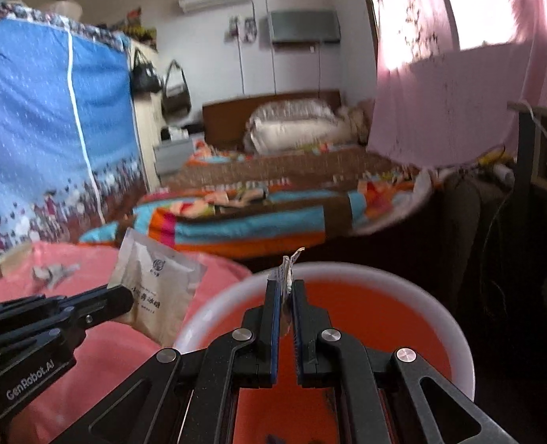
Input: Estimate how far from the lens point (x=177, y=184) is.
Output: About 121 cm.
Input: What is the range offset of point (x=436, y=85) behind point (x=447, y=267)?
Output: About 28 cm.
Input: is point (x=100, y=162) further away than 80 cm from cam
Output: Yes.
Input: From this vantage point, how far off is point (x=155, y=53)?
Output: About 187 cm.
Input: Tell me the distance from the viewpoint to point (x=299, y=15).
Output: About 180 cm.
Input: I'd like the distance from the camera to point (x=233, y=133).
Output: About 223 cm.
